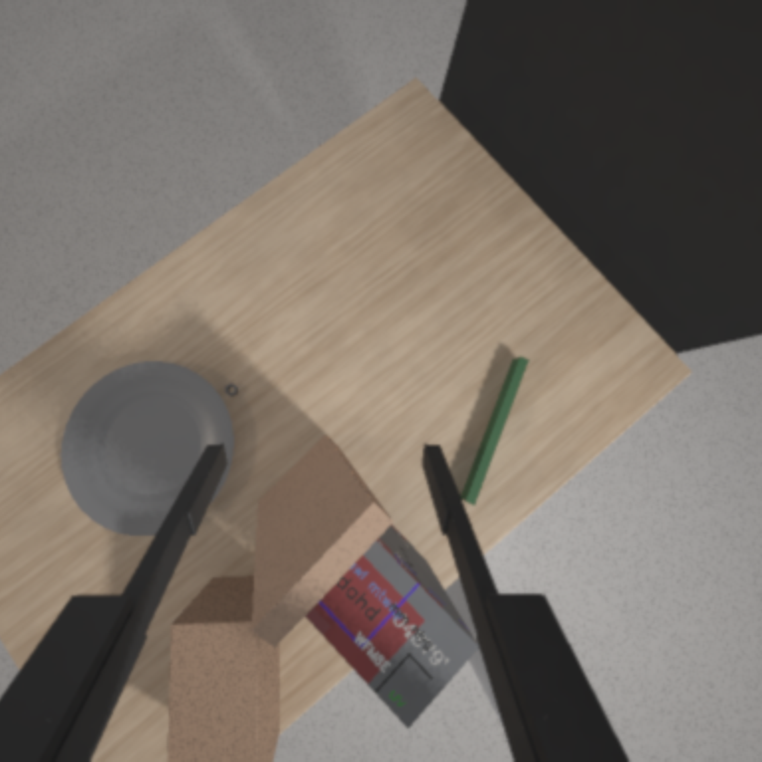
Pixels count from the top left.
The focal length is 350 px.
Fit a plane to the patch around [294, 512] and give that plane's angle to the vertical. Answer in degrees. 18°
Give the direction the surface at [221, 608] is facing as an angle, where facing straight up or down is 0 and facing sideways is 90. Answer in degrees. 90°
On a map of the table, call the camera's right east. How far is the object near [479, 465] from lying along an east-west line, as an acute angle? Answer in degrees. 67°
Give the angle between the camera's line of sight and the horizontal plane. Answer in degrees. 81°
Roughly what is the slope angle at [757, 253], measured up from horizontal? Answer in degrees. 90°
